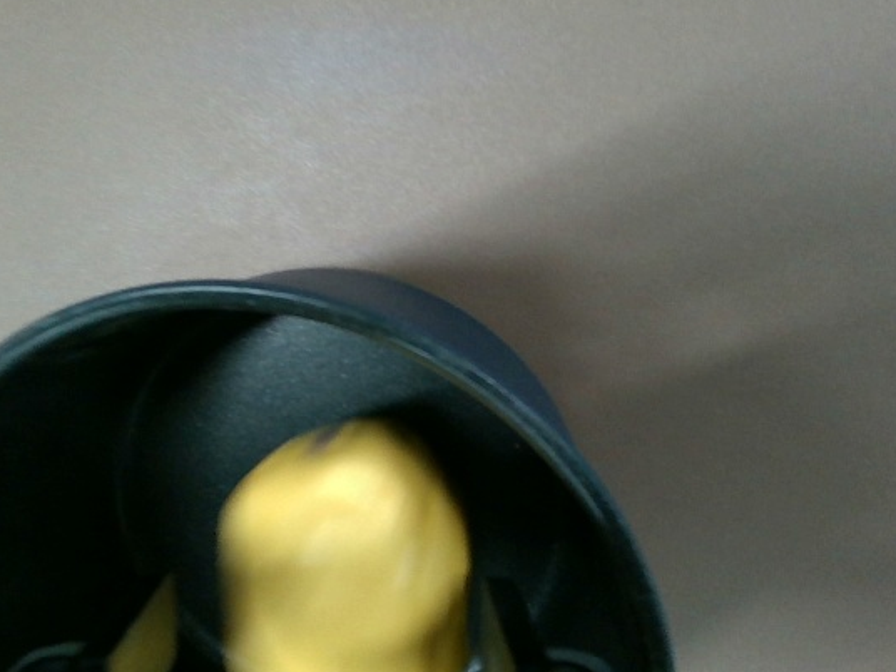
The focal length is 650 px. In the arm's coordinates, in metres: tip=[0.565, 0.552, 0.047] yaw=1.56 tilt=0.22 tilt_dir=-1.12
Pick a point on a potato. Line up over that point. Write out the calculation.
Potato: at (345, 614)
Where the gripper would land: (331, 600)
Offset right in the picture ≈ 0.006 m
Offset up in the picture ≈ 0.004 m
Picture right, in the arm's axes = (cos(yaw), sin(yaw)) = (cos(1.56), sin(1.56)) = (0.011, 1.000)
Picture up, in the arm's axes = (-sin(yaw), cos(yaw)) = (-1.000, 0.011)
Move = offset right × picture right + offset up × picture up = 0.006 × (0.011, 1.000) + 0.004 × (-1.000, 0.011) = (-0.004, 0.006) m
New position = tip + move = (0.565, 0.552) + (-0.004, 0.006) = (0.561, 0.558) m
Distance to move = √((-0.004)² + 0.006²) = 0.007 m
Already lined up (within 0.02 m)? 0.007 < 0.02, so yes
